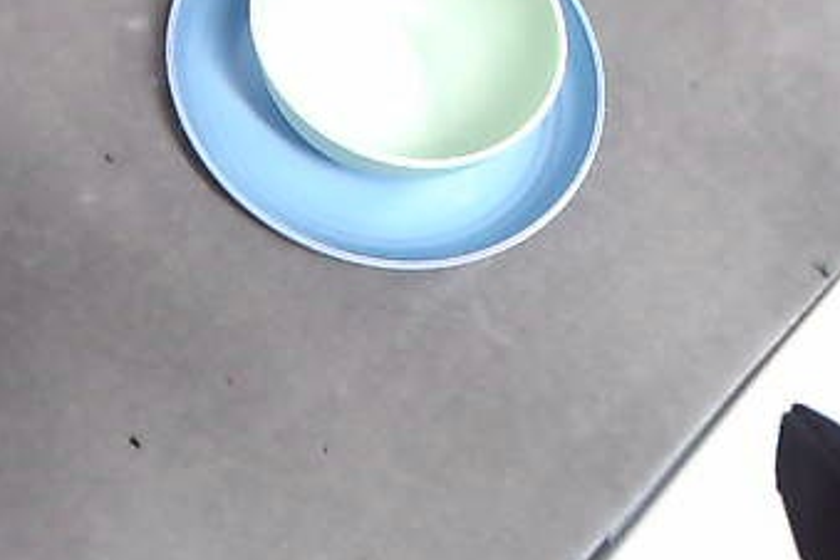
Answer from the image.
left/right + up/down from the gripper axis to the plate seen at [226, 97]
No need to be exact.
2 in left, 3 in down
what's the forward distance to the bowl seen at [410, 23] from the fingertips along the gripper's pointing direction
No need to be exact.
around 17 in
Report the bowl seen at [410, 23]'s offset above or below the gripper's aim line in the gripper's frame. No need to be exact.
2 in down
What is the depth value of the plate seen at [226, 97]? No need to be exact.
around 20 in
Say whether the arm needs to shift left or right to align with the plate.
left
